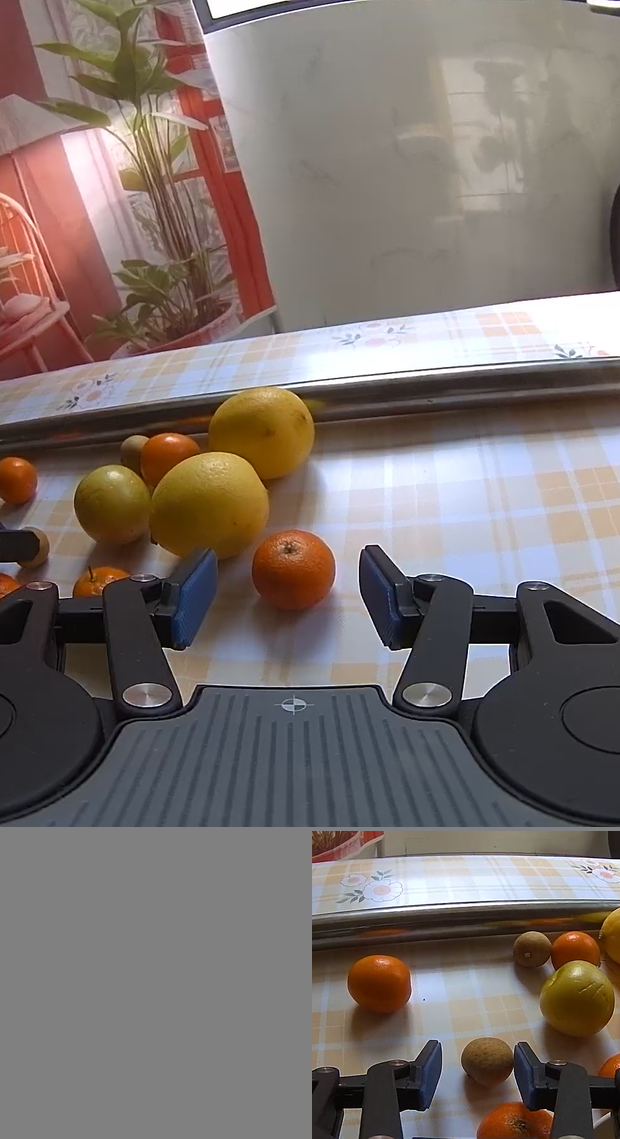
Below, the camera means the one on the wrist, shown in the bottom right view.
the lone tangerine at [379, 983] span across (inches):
1.6
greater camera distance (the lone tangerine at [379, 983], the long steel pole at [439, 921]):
long steel pole
